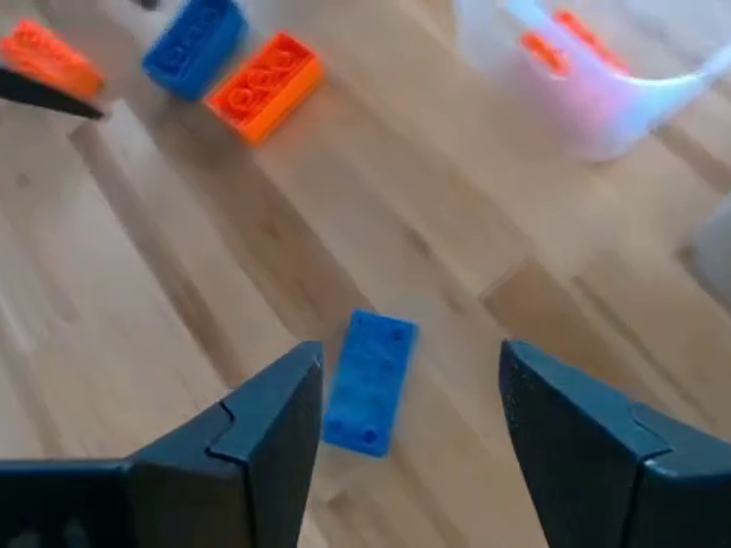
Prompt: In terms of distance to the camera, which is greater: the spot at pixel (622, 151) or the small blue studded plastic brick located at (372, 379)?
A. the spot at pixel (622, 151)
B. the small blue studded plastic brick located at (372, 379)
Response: A

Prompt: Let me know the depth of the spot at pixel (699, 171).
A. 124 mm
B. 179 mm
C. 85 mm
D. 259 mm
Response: D

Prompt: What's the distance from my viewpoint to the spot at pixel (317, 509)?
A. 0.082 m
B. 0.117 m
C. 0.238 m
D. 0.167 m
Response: C

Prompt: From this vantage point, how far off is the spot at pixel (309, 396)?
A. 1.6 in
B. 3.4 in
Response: B

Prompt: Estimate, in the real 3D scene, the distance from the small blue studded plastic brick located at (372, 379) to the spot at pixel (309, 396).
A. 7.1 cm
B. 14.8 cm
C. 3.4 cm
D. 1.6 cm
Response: B

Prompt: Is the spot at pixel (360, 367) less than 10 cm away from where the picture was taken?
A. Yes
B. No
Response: B

